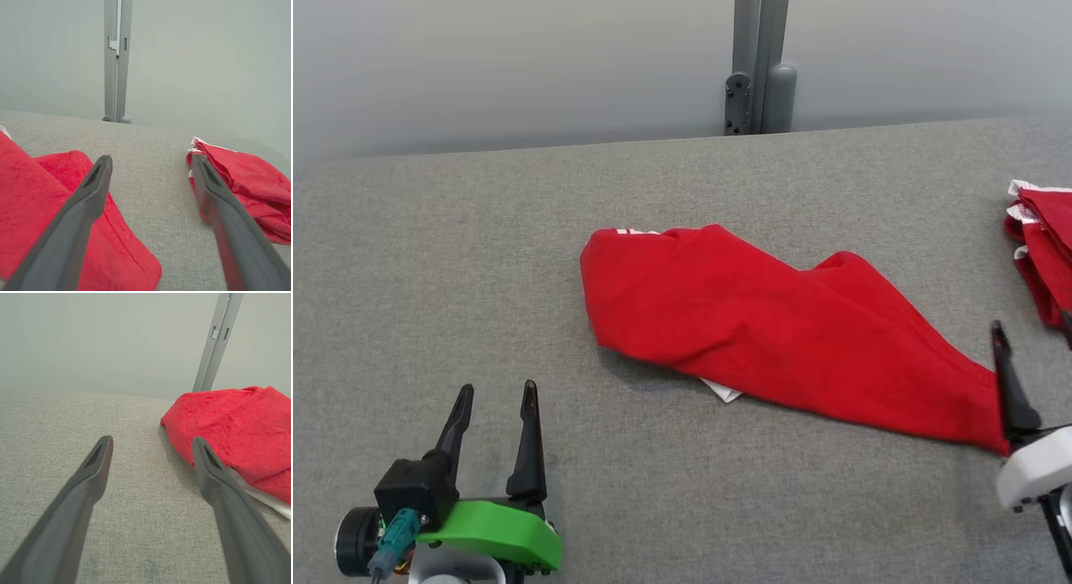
### What's the depth to the garment at pixel <269, 447>?
The z-distance from the camera to the garment at pixel <269, 447> is 19.9 centimetres.

### Point <100, 565> — depth?
Measured from the camera, point <100, 565> is 15.7 centimetres away.

### Tell me the depth offset from point <147, 566> to point <32, 458>.
The depth of point <32, 458> exceeds that of point <147, 566> by 6.8 centimetres.

### How distant is the garment at pixel <269, 447> from point <147, 566>?
As the crow flies, point <147, 566> to the garment at pixel <269, 447> is 16.0 centimetres.

### Straight-line distance, point <100, 565> to point <115, 361>?
A string stretched from point <100, 565> to point <115, 361> would measure 61.1 centimetres.

### Of point <149, 482> and point <3, 538>, which has the smaller depth?
Between point <149, 482> and point <3, 538>, the one closer to the camera is point <3, 538>.

### Can you estimate how far point <149, 482> is from point <32, 458>?
Point <32, 458> and point <149, 482> are 14.0 centimetres apart.

